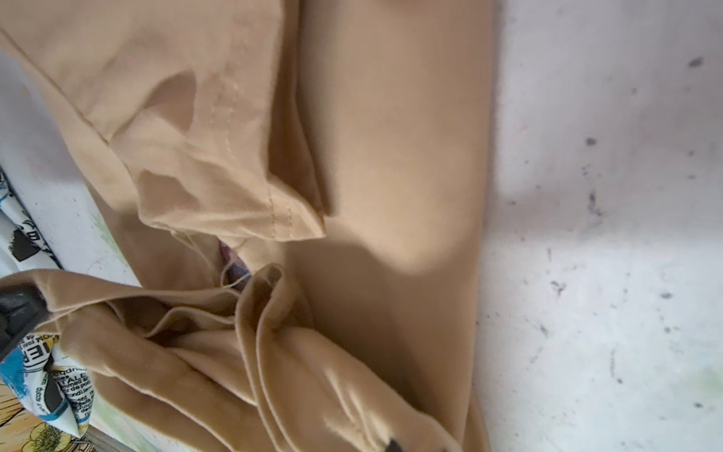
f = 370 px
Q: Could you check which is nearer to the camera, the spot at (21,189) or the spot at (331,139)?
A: The spot at (331,139), it seems.
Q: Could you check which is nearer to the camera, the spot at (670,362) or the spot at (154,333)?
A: The spot at (670,362), it seems.
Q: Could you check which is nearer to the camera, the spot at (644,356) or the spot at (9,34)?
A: The spot at (644,356), it seems.
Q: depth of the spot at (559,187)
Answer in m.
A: 0.091m or so.
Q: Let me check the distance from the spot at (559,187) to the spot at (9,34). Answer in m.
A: Looks like 0.196m.
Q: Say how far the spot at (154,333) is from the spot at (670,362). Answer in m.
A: About 0.197m.
